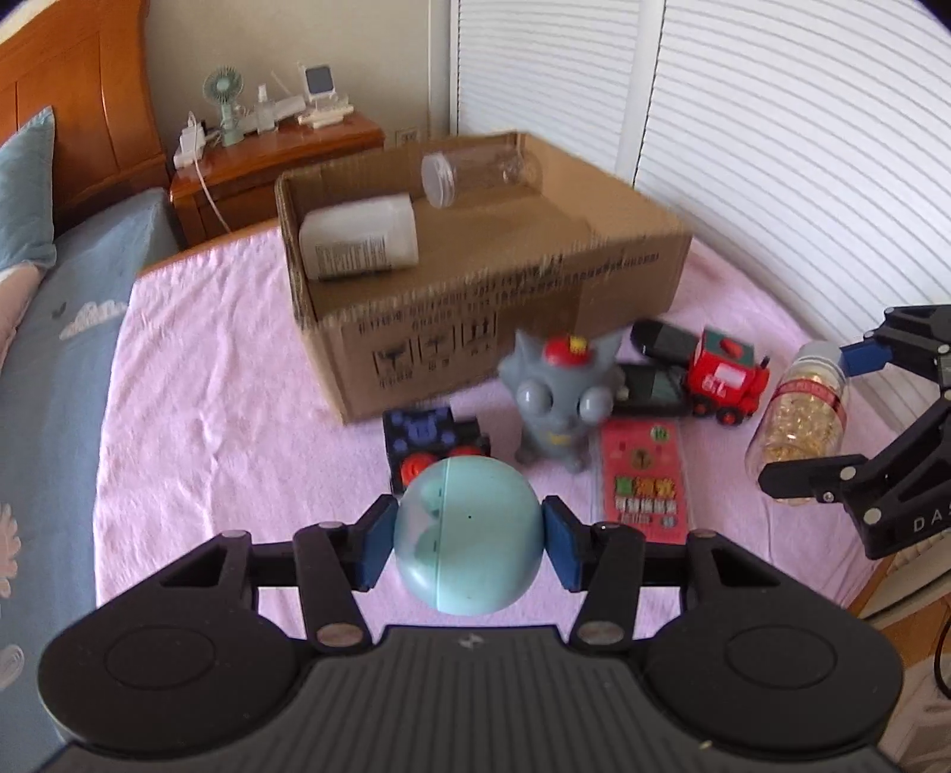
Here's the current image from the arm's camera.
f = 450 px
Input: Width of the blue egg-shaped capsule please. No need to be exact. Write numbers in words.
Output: Five centimetres.
